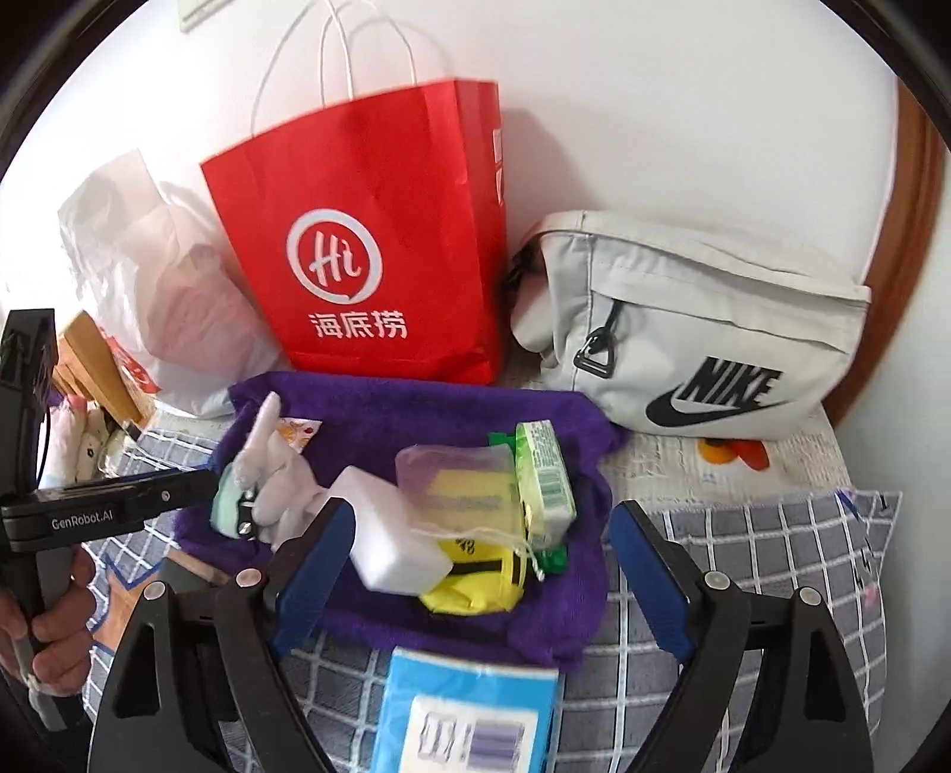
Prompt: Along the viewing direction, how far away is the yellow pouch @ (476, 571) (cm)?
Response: about 22 cm

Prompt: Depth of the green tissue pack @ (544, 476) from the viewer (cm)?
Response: about 22 cm

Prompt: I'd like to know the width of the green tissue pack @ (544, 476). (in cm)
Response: about 3 cm

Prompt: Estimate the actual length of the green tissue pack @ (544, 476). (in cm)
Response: about 9 cm

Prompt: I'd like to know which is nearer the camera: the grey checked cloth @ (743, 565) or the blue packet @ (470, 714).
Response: the blue packet

